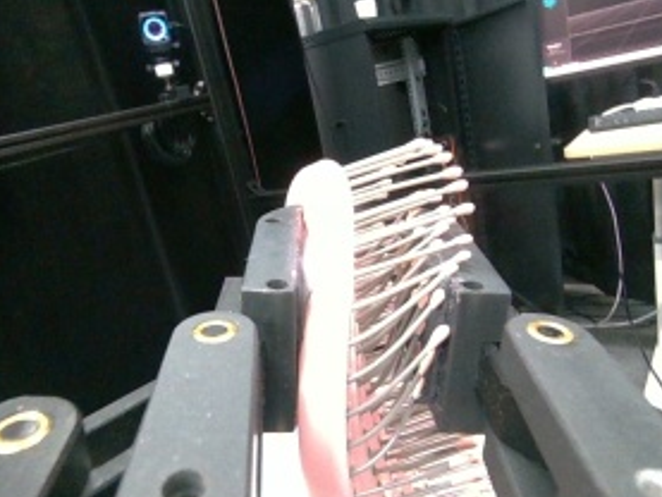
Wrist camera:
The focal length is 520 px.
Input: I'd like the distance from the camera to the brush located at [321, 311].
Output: 0.3 ft.
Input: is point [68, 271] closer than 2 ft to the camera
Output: No.
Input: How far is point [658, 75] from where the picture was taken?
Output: 4.4 ft.
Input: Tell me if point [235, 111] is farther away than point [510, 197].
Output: No.
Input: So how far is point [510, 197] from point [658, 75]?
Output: 1.9 ft.
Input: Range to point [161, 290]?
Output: 4.7 ft.
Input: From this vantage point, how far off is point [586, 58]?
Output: 4.5 ft.
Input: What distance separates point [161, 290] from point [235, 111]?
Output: 1.8 ft.
